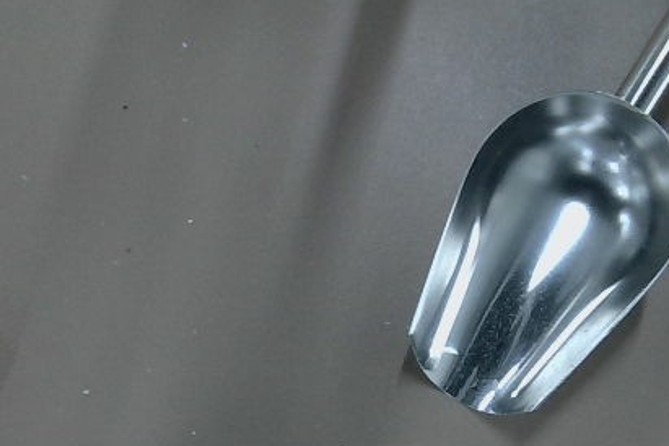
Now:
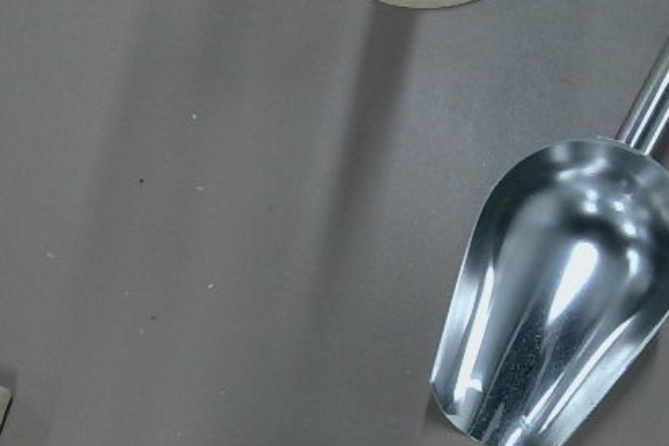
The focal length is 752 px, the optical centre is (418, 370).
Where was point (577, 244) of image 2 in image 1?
[568, 204]
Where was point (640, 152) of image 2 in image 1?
[640, 111]
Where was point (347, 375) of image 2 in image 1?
[324, 322]
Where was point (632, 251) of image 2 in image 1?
[624, 215]
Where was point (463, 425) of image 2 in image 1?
[439, 381]
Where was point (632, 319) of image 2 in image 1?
[618, 284]
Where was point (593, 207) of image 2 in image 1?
[587, 167]
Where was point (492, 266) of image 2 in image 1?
[479, 220]
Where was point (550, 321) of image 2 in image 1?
[535, 281]
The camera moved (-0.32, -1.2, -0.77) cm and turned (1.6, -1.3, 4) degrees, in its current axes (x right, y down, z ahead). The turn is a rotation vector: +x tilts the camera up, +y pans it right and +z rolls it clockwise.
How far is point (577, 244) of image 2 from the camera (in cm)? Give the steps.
Match in image 1: (568, 204)
Lens distortion: small
Without the rotation = (568, 204) rotated by (-1.6, 1.3, -4) degrees = (574, 215)
Parallax in y = 215 - 244 = -29 px
Pixels from centre = 215 - 370 = -155 px
Depth = (focal length * move down - pixels from centre * move ahead) / parallax = (752 * (-1.2) - (-155) * (-0.77)) / (-29) = (-902.4 - 119.35) / (-29) = -1021.75 / (-29) = 35.2 cm
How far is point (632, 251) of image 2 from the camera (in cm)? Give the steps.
Match in image 1: (624, 215)
Lens distortion: small
Without the rotation = (624, 215) rotated by (-1.6, 1.3, -4) degrees = (631, 221)
Parallax in y = 221 - 251 = -30 px
Pixels from centre = 221 - 370 = -149 px
Depth = (focal length * move down - pixels from centre * move ahead) / parallax = (752 * (-1.2) - (-149) * (-0.77)) / (-30) = (-902.4 - 114.73) / (-30) = -1017.13 / (-30) = 33.9 cm
